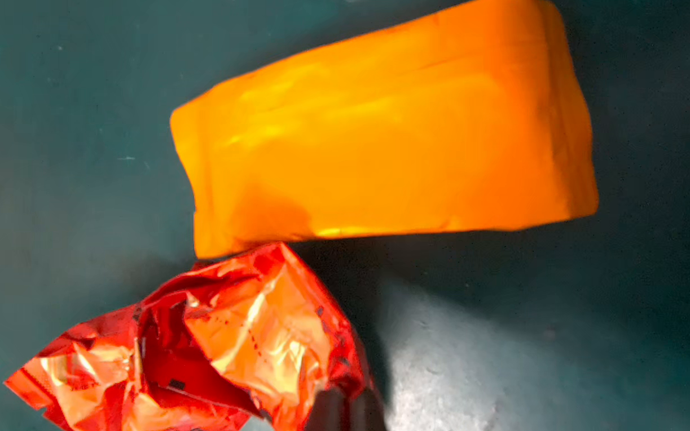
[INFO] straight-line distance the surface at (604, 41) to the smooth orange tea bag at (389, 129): 0.071 meters
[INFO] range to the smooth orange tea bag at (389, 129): 0.109 meters
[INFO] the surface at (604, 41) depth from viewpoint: 0.118 meters
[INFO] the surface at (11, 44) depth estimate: 0.187 meters
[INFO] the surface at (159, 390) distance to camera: 0.128 meters
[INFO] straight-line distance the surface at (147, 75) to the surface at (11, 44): 0.092 meters
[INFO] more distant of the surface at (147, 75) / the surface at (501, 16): the surface at (147, 75)
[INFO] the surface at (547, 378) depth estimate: 0.131 meters
